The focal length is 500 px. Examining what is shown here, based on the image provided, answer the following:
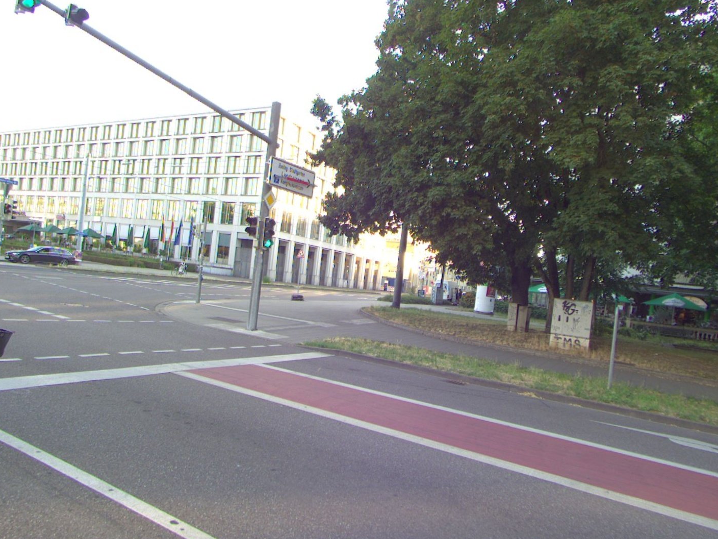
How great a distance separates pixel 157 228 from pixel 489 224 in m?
73.5

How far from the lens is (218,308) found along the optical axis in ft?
63.7

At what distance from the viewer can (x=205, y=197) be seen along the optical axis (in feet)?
241

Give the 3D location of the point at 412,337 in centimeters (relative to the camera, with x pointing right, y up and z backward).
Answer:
(177, -219, -1687)

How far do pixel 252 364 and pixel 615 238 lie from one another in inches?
351

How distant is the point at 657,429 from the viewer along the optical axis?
26.2ft

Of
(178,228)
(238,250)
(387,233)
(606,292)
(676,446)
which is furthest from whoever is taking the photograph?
(178,228)

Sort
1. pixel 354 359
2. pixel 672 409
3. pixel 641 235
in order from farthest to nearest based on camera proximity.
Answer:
pixel 641 235 > pixel 354 359 > pixel 672 409

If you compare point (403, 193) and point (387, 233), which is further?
point (387, 233)

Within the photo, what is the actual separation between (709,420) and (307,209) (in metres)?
71.6

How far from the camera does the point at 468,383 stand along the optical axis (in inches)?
407

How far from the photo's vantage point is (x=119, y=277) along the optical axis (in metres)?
28.8

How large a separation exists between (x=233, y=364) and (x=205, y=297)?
16.6m

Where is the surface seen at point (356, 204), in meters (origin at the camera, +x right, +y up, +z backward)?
(-0.10, 2.32, -18.80)

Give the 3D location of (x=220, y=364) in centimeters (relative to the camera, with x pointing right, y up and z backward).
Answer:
(-242, -158, -863)

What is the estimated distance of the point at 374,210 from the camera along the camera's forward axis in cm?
1700

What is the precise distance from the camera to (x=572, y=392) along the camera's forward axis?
9.74 meters

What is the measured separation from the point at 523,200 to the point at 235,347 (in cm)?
893

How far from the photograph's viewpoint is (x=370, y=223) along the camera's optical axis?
18.3 m

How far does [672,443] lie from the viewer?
23.4 feet

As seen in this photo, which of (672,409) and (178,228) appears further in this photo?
(178,228)

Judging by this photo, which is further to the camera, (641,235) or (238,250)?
(238,250)

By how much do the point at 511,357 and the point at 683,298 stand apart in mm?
30120
